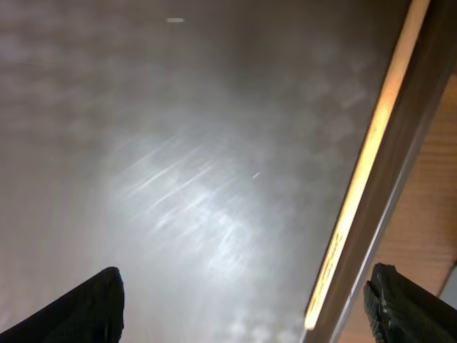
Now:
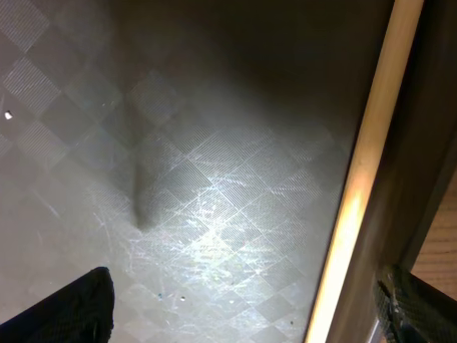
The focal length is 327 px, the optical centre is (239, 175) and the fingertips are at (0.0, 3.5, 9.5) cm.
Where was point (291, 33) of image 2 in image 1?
out of view
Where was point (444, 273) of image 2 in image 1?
[442, 171]
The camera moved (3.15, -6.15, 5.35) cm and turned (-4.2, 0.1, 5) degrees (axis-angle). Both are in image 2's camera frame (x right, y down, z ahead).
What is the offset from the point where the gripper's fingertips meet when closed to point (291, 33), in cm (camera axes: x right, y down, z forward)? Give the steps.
Match in image 1: out of view, so can't triangulate
Depth by eye ≈ 8.6 cm
Right of the camera = (x − centre x) × depth / focal length = (291 − 239) × 8.6 / 327 = 1.4 cm
Down from the camera = (y − centre y) × depth / focal length = (33 − 175) × 8.6 / 327 = -3.7 cm
Offset = (right, down, depth) − fingertips = (1.4, -3.7, 8.6) − (0.0, 3.5, 9.5) = (1.4, -7.2, -0.9) cm
Is that point where the fingertips would close? no
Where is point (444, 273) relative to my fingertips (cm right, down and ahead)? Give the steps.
Match in image 1: (442, 171)
Lens distortion: small
Without the rotation = (442, 171) rotated by (4.2, -0.1, -5) degrees = (440, 129)
Parallax in y = 129 − 273 = -144 px
Pixels from centre = 129 − 175 = -46 px
Depth = (focal length × move down − pixels from centre × move ahead) / parallax = (327 × (-6.15) − (-46) × 5.35) / (-144) = (-2011.05 − (-246.1)) / (-144) = -1764.95 / (-144) = 12.3 cm
Right of the camera ≈ 7.9 cm
Down from the camera ≈ 3.7 cm
Offset = (right, down, depth) − fingertips = (7.9, 3.7, 12.3) − (0.0, 3.5, 9.5) = (7.9, 0.2, 2.8) cm
Is that point where the fingertips would close? no
